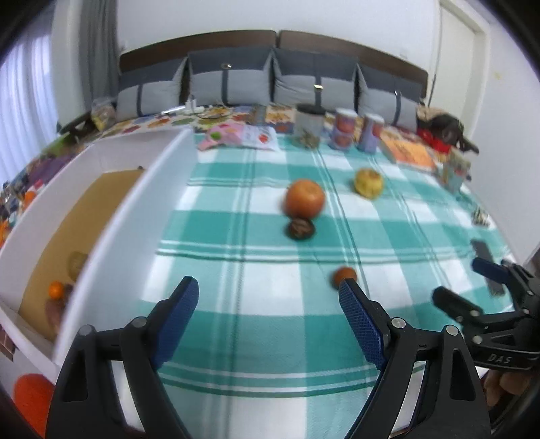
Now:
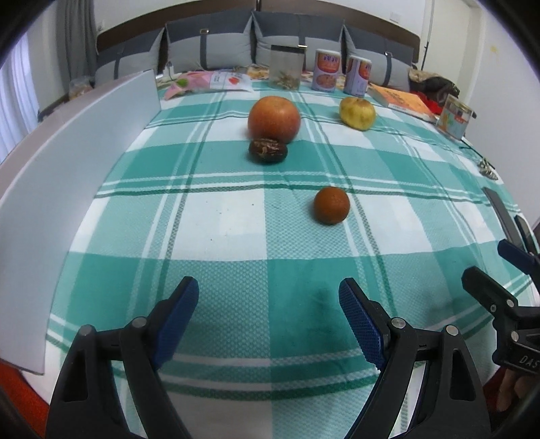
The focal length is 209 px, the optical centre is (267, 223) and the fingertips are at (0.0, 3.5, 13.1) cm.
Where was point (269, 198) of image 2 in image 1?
[303, 271]
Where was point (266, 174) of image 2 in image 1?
[299, 249]
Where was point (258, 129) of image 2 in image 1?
[293, 210]
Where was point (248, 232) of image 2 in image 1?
[291, 296]
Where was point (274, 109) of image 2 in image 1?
[307, 194]
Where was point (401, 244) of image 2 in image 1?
[390, 302]
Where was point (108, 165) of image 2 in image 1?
[162, 223]
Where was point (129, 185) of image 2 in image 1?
[189, 248]
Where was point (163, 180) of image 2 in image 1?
[220, 248]
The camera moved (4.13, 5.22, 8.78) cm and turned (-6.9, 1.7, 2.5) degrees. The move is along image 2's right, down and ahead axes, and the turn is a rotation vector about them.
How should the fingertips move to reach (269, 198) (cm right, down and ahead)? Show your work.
Same point in image 1: (303, 271)
Lens distortion: small
Without the rotation = (303, 271) rotated by (6.9, -1.7, -2.5) degrees = (297, 244)
Shift in y = 244 - 198 = 46 px
Pixels from centre = 244 - 223 = 21 px
Depth = (focal length * move down - pixels from centre * move ahead) / shift = (209 * 5.22 - 21 * 8.78) / 46 = (1090.98 - 184.38) / 46 = 906.6 / 46 = 19.7 cm
Right of the camera = (x - centre x) * depth / focal length = (269 - 267) * 19.7 / 209 = 0.2 cm
Down from the camera = (y - centre y) * depth / focal length = (198 - 223) * 19.7 / 209 = -2.4 cm
From the fingertips = (right, down, depth) - fingertips = (0.2, -2.4, 19.7) - (0.0, 3.5, 13.1) = (0.2, -5.9, 6.6) cm
Between the fingers? no
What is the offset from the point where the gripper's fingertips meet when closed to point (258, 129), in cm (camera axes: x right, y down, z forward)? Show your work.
Same point in image 1: (293, 210)
Lens distortion: too large to triangulate
Depth ≈ 23.7 cm
Right of the camera ≈ -1.1 cm
Down from the camera ≈ -11.5 cm
From the fingertips = (right, down, depth) - fingertips = (-1.1, -11.5, 23.7) - (0.0, 3.5, 13.1) = (-1.1, -15.0, 10.6) cm
Between the fingers? no
